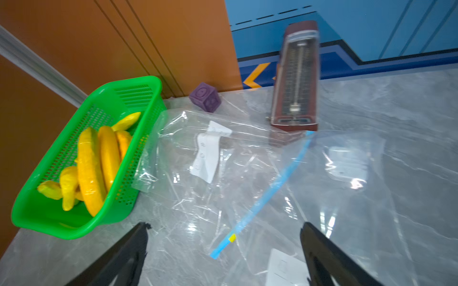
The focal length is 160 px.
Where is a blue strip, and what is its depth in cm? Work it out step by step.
Location: (280, 180)
Edges: (213, 258), (309, 146)
Apparent span = √((309 - 213)² + (258 - 146)²) = 148 px
Physical span ≈ 27.1 cm
Distance from the camera = focal length · physical span / apparent span = 160 · 27.1 / 148 = 29.3 cm
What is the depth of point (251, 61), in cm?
42.8
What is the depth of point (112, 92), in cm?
51.0
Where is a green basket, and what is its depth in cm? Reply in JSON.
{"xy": [123, 97], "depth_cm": 52.2}
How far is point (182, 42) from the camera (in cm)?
40.7
